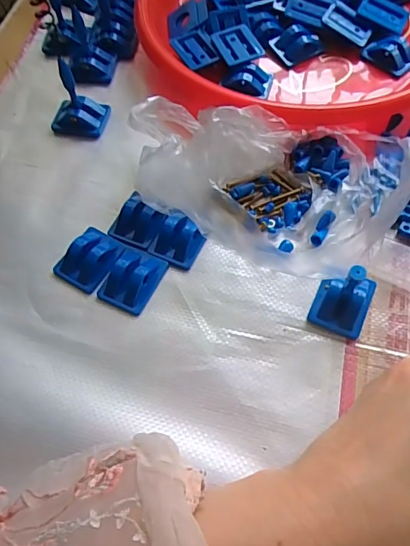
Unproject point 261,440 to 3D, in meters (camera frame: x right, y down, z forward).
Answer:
(0.033, 0.097, 0.260)

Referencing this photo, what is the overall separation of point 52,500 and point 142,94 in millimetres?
354

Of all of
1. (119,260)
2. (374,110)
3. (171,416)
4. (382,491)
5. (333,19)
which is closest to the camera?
(382,491)

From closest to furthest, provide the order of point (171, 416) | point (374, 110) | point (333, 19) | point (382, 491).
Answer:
point (382, 491)
point (171, 416)
point (374, 110)
point (333, 19)

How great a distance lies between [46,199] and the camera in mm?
353

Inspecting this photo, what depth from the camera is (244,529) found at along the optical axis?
18.8 cm

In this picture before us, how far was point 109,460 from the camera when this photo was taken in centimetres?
19.2

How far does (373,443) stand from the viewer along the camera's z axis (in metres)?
0.203

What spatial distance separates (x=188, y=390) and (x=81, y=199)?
0.172 m

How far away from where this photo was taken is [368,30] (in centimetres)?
41.9

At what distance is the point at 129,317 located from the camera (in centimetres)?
30.1

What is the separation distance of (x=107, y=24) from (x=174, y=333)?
1.061 ft

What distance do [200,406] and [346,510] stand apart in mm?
105

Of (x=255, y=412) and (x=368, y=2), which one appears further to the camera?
(x=368, y=2)

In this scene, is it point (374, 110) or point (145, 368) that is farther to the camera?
point (374, 110)

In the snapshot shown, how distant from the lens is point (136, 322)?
0.982 ft

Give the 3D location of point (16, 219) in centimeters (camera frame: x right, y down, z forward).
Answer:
(-14.2, -4.0, 34.3)

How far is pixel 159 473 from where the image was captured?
0.612ft

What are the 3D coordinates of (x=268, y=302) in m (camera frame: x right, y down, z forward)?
(0.043, 0.020, 0.304)

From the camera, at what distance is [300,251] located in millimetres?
319

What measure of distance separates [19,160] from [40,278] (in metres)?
0.119

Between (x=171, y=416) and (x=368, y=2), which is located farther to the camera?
(x=368, y=2)

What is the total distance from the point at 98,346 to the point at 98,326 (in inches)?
0.57
